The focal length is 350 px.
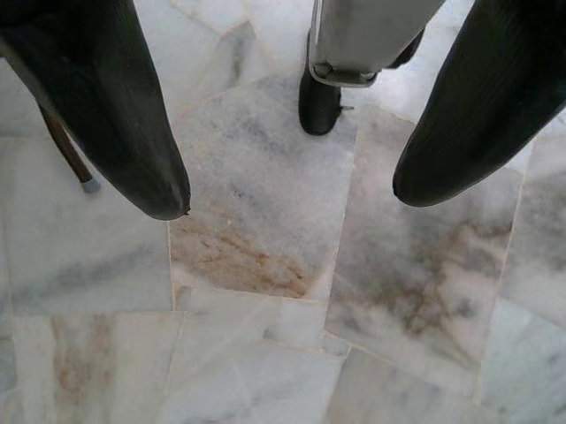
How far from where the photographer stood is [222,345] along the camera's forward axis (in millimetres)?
672

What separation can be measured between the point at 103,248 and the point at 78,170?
0.493ft

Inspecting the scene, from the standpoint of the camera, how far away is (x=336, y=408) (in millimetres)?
680

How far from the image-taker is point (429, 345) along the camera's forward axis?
674 millimetres

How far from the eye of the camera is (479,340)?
26.53 inches

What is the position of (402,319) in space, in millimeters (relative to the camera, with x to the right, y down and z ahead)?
(229, 200, 670)

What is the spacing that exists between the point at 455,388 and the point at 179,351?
1.779 feet

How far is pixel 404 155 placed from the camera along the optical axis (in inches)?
4.21

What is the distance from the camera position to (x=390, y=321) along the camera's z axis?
2.198 ft

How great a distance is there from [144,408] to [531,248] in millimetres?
810

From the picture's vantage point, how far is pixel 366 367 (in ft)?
2.21

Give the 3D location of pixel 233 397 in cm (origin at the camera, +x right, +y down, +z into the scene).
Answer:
(-9.7, 35.7, 67.9)

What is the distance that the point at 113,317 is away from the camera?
67.0 centimetres

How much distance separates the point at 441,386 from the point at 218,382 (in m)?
0.43

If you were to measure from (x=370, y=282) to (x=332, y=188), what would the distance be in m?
0.19

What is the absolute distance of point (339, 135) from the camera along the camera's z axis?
0.64 meters

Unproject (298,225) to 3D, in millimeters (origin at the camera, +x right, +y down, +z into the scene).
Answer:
(28, 19, 654)

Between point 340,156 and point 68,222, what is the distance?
1.712ft
